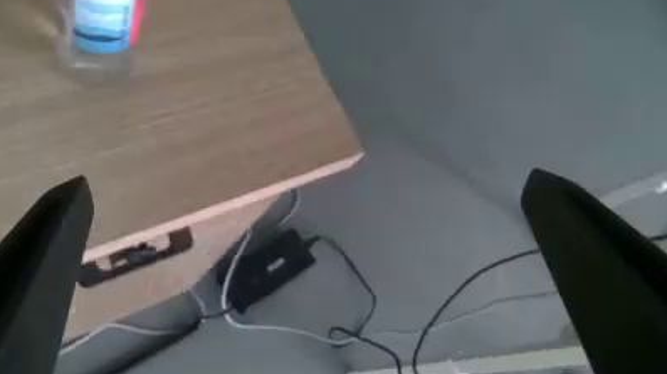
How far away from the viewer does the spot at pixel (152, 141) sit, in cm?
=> ~37.7 cm.
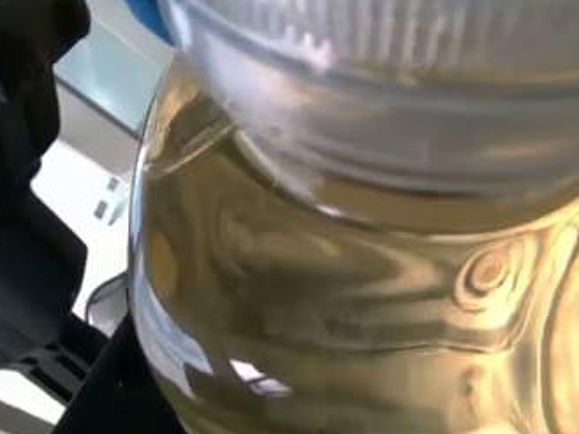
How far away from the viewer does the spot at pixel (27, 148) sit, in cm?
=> ~26.4 cm.
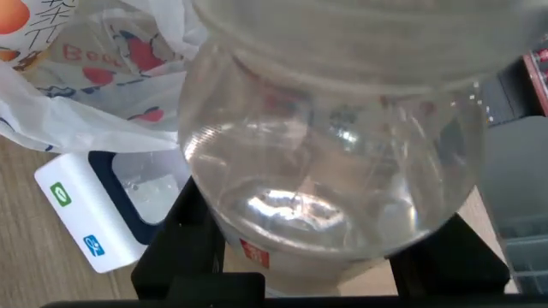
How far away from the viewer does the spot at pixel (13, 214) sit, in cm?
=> ~18.7 cm.
